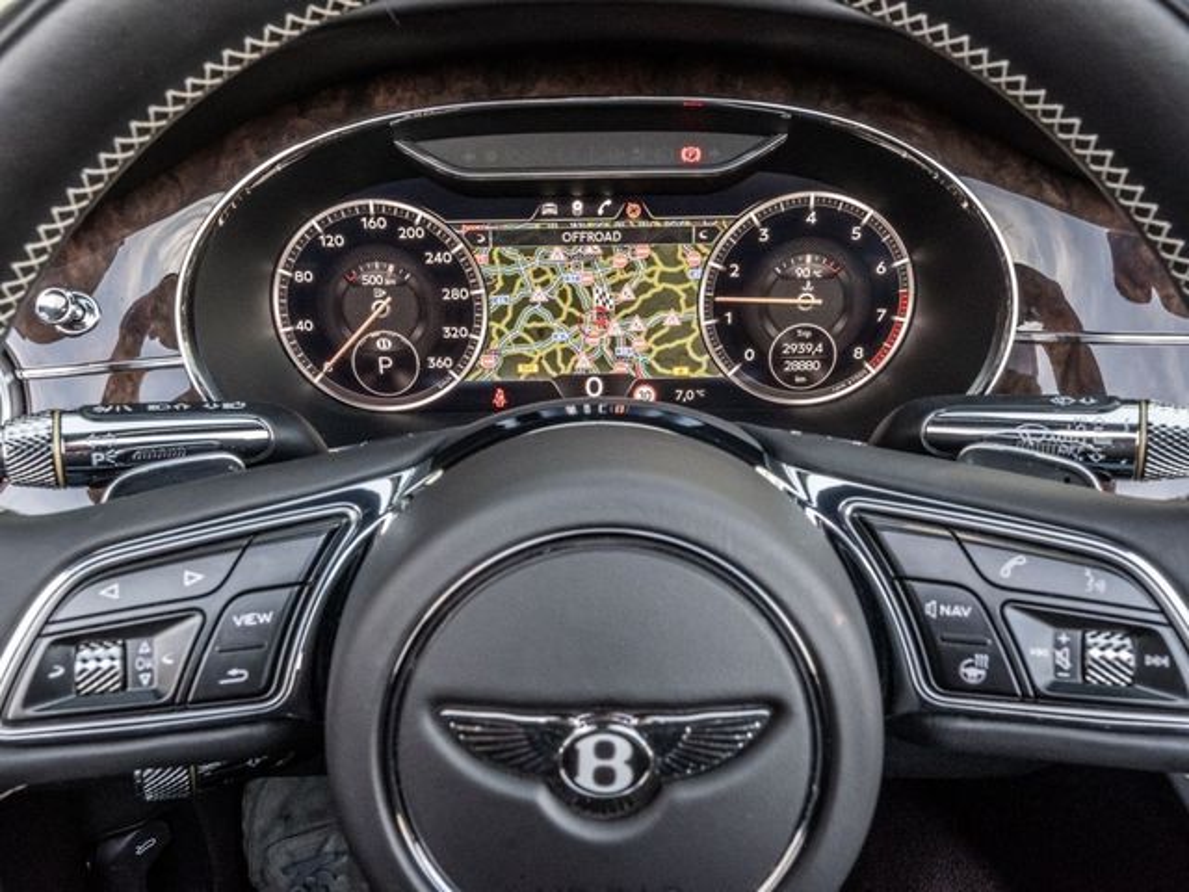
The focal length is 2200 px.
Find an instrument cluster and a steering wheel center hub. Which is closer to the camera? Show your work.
Instrument cluster: at (595, 272), depth ~ 117.5 cm
Steering wheel center hub: at (589, 682), depth ~ 63.6 cm
Depths: 63.6 < 117.5
Closer to the camera: steering wheel center hub
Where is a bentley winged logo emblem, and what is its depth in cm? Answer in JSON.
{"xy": [606, 747], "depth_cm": 63.4}
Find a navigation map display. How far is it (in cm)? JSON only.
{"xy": [593, 294], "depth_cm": 118.0}
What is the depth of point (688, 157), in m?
1.12
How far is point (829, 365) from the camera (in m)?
1.18
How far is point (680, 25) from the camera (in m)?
1.00
